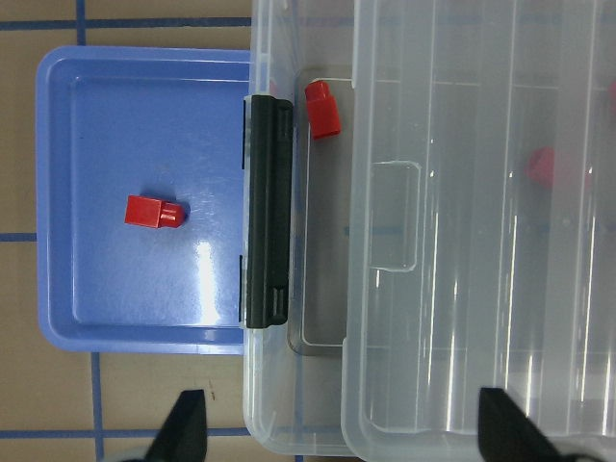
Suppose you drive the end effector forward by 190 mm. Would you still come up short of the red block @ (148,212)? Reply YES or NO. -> YES
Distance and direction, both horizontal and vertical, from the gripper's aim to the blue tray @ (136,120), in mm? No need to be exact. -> 210 to the left, 148 up
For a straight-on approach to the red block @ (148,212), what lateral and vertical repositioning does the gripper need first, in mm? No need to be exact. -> 187 to the left, 46 up
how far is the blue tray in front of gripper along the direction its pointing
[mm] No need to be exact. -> 362
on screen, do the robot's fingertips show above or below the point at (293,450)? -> above
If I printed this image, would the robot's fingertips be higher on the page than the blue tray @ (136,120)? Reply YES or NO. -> NO
